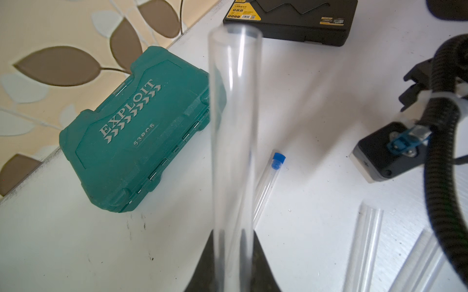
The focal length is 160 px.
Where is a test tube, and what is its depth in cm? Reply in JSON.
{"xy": [268, 177], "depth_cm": 23.4}
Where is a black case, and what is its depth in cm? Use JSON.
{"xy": [301, 20], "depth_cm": 30.3}
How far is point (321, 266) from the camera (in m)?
0.186
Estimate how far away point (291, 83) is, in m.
0.285
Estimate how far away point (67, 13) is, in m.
0.277
